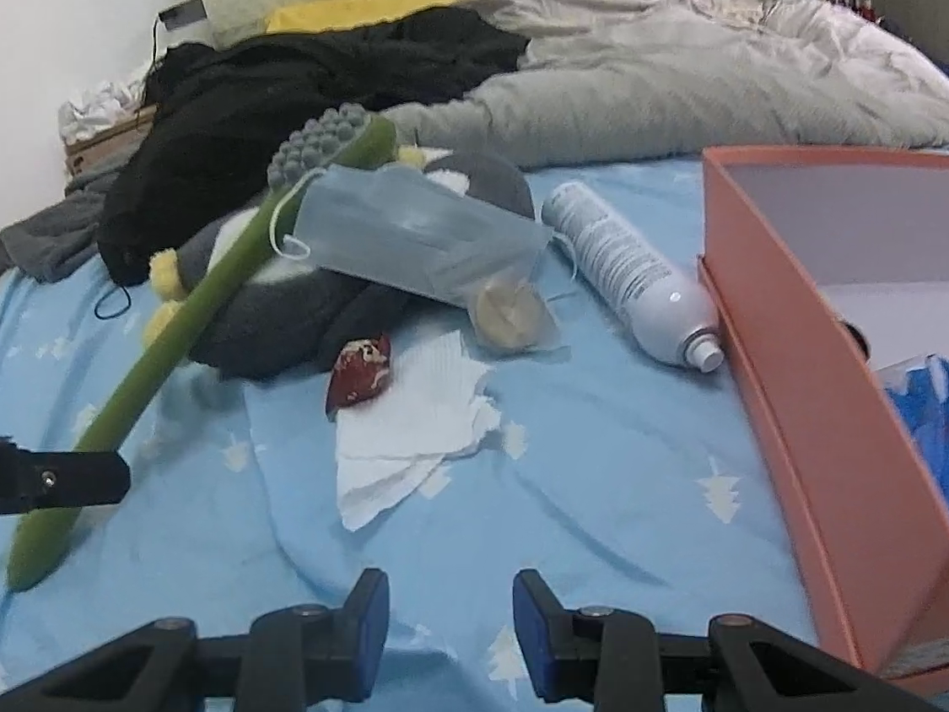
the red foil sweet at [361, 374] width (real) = 3.9 cm
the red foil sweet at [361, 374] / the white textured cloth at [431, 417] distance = 5.5 cm
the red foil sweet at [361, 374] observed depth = 40.6 cm
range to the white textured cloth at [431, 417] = 39.4 cm
